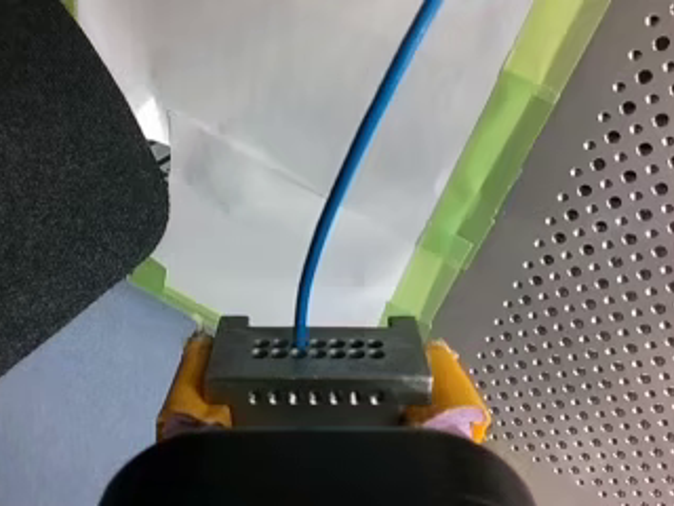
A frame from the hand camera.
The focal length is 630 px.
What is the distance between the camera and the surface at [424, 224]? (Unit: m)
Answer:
0.51 meters.
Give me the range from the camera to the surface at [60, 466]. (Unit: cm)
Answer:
86 centimeters.
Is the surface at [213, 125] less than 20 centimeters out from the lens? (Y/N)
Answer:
N.
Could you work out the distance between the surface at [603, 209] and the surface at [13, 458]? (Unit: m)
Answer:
0.84 meters.
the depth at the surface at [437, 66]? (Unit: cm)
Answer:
45 centimeters.
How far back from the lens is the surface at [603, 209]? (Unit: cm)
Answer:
44 centimeters.
